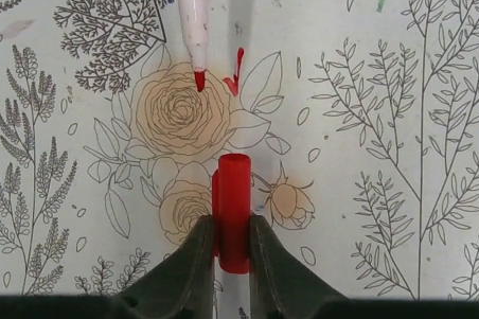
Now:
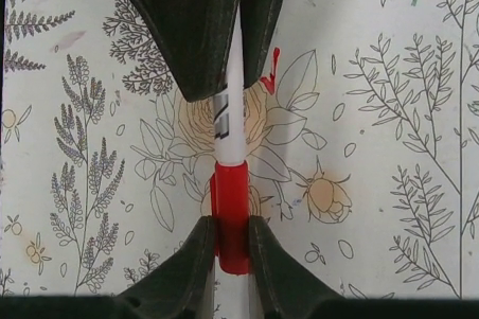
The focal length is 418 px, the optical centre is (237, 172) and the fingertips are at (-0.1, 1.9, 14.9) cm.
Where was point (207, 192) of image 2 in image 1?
[166, 196]
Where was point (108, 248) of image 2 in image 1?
[58, 255]
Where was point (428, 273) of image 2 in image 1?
[388, 279]
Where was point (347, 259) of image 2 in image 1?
[309, 265]
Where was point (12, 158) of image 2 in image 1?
out of view
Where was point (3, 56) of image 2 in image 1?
out of view
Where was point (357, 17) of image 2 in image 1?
[323, 20]
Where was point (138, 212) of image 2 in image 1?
[91, 217]
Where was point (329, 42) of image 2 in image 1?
[294, 45]
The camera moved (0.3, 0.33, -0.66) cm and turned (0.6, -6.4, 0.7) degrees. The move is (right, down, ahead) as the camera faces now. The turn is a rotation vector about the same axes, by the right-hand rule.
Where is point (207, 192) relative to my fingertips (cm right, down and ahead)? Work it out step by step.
Match in image 1: (166, 196)
Lens distortion: small
With the camera's turn undone = (166, 196) rotated by (-0.6, 6.4, -0.7) degrees = (214, 201)
Shift in y = 201 − 192 = 9 px, too small to triangulate
Depth ≈ 17.6 cm
Right of the camera = (x − centre x) × depth ÷ focal length = (207 − 237) × 17.6 ÷ 418 = -1.3 cm
Down from the camera = (y − centre y) × depth ÷ focal length = (192 − 172) × 17.6 ÷ 418 = 0.8 cm
From the fingertips = (right, down, depth) − fingertips = (-1.3, 0.8, 17.6) − (-0.1, 1.9, 14.9) = (-1.2, -1.1, 2.7) cm
Is that point where the fingertips would close? no
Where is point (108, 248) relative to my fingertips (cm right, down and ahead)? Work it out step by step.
Match in image 1: (58, 255)
Lens distortion: small
With the camera's turn undone = (58, 255) rotated by (-0.6, 6.4, -0.7) degrees = (112, 258)
Shift in y = 258 − 248 = 10 px
Pixels from centre = 258 − 172 = 86 px
Depth = (focal length × move down − pixels from centre × move ahead) ÷ shift = (418 × 0.33 − 86 × (-0.66)) ÷ 10 = (137.94 − (-56.76)) ÷ 10 = 194.7 ÷ 10 = 19.5 cm
Right of the camera = (x − centre x) × depth ÷ focal length = (108 − 237) × 19.5 ÷ 418 = -6.0 cm
Down from the camera = (y − centre y) × depth ÷ focal length = (248 − 172) × 19.5 ÷ 418 = 3.5 cm
From the fingertips = (right, down, depth) − fingertips = (-6.0, 3.5, 19.5) − (-0.1, 1.9, 14.9) = (-5.9, 1.6, 4.6) cm
Is that point where the fingertips would close? no
